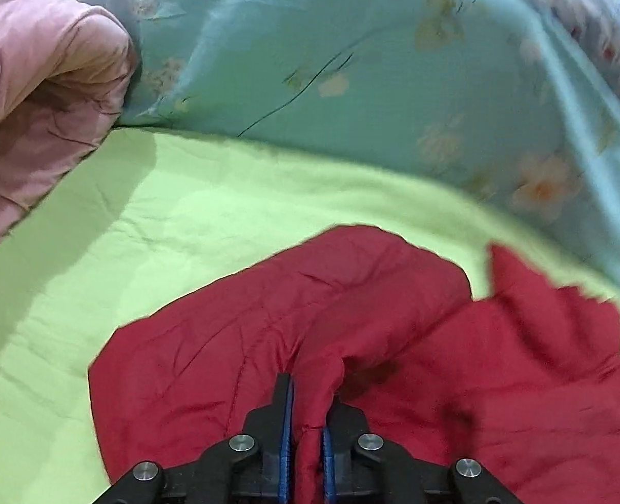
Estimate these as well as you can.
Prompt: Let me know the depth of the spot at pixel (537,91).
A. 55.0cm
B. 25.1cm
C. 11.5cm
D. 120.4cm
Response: B.

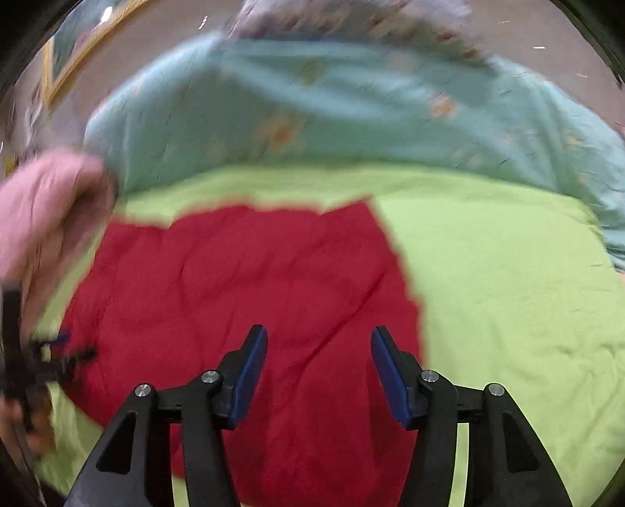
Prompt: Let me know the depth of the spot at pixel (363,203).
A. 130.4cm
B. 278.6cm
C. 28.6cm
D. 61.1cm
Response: C.

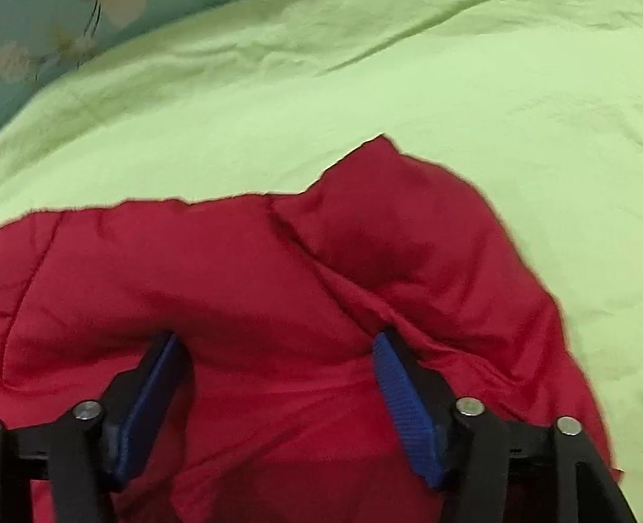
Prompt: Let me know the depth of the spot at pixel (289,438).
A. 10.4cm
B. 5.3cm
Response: A.

